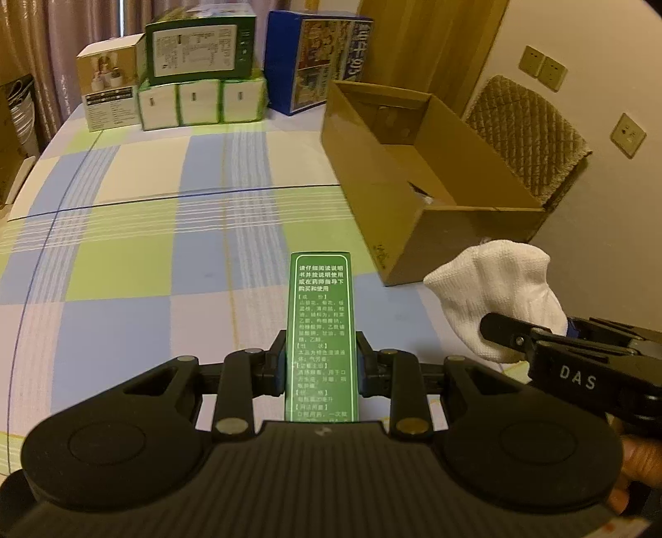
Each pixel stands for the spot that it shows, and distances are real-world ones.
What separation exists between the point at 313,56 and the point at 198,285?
0.51m

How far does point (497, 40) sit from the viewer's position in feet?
2.32

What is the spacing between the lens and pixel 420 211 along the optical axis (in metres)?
0.28

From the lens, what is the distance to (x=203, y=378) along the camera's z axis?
0.10 meters

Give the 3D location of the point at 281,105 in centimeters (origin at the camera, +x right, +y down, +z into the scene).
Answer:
(-9.0, -33.6, 59.9)

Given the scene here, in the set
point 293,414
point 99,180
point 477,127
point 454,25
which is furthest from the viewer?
point 477,127

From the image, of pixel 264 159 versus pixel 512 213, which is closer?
pixel 512 213

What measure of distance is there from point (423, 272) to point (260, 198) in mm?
247

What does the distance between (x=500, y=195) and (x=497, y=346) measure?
0.31 metres

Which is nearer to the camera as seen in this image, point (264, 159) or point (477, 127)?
point (264, 159)

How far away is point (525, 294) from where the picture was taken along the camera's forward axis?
16.3 cm

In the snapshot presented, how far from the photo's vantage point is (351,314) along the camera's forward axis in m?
0.13

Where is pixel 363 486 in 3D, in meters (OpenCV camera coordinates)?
(0.007, 0.039, 0.044)

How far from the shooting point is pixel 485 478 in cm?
4.0

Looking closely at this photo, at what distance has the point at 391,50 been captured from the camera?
0.71 metres

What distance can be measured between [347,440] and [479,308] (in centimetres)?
16.7

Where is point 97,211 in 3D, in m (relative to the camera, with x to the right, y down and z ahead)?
(-0.337, -0.076, 0.368)

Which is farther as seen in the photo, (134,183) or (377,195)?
(134,183)

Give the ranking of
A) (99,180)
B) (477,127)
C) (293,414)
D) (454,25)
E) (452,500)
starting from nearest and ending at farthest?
1. (452,500)
2. (293,414)
3. (99,180)
4. (454,25)
5. (477,127)

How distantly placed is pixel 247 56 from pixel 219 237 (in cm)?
35.0

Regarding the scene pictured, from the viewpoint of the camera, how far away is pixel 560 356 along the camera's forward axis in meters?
0.11

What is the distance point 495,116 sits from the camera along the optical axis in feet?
2.53

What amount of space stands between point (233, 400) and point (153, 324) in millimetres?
271
